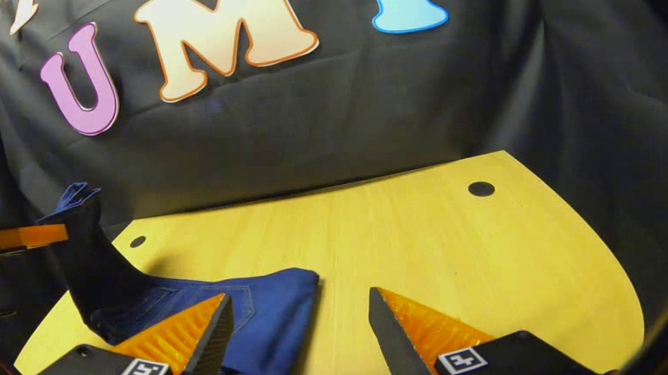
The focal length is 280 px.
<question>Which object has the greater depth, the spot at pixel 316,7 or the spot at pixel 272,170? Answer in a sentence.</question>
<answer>It's the spot at pixel 272,170.</answer>
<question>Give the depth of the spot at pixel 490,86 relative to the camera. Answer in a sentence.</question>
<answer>Its depth is about 46.8 centimetres.</answer>
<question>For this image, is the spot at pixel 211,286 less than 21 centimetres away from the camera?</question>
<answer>nope</answer>
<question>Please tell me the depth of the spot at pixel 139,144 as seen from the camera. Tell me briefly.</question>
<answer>Close to 47.4 centimetres.</answer>
